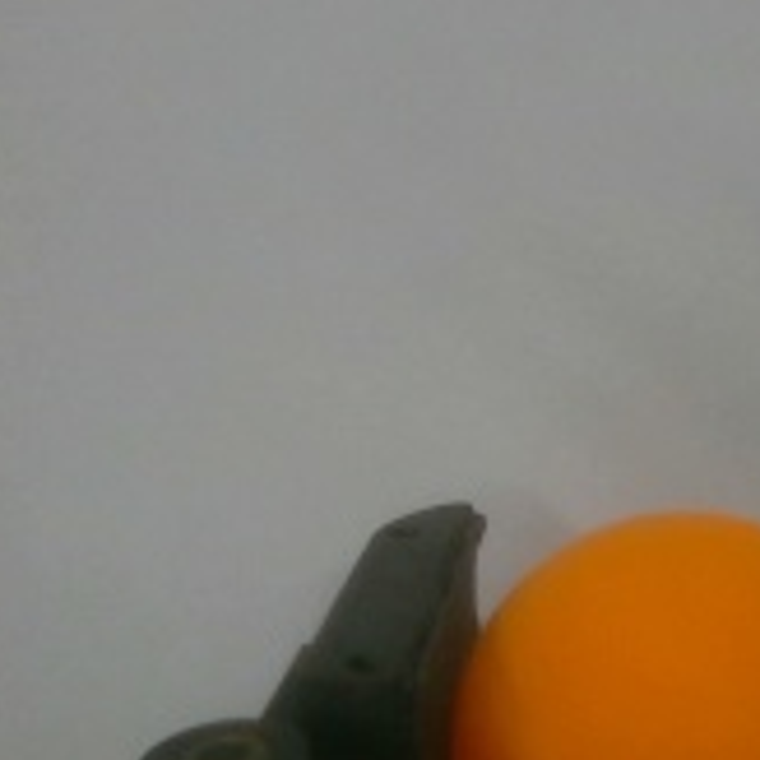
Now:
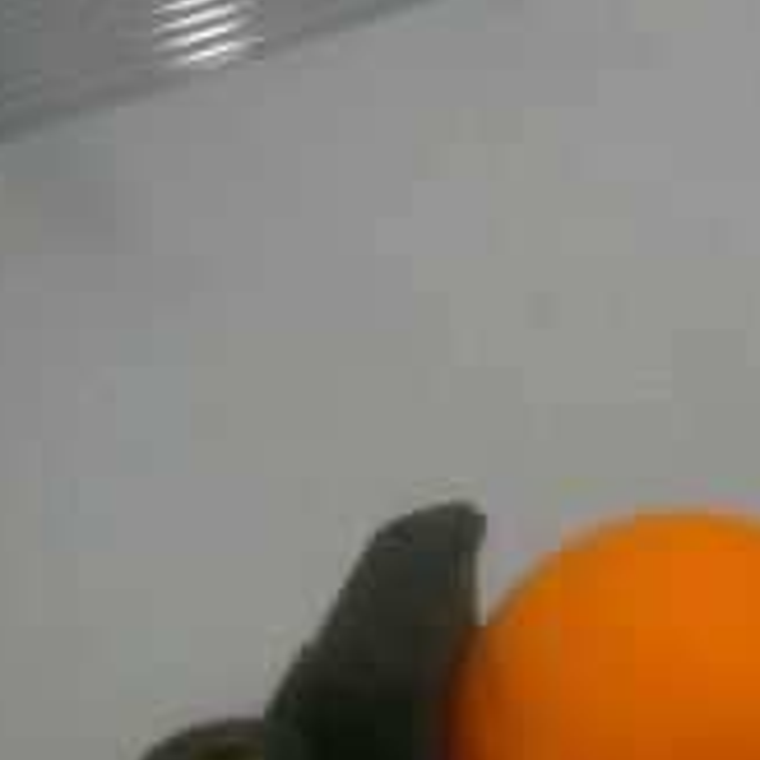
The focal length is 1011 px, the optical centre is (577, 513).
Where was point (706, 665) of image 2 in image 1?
moved
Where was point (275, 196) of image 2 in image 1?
out of view
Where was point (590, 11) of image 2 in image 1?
out of view
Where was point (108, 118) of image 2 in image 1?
out of view
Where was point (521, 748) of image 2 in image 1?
moved
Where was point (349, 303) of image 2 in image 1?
out of view
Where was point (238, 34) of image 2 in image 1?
out of view
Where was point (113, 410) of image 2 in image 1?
out of view
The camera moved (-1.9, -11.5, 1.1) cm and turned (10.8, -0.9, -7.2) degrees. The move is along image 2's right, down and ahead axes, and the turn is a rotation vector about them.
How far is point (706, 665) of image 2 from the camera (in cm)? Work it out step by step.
In image 1: it moved, so can't triangulate
Estimated depth ≈ 7.5 cm
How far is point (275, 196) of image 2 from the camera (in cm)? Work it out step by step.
In image 1: out of view, so can't triangulate
Estimated depth ≈ 26.5 cm
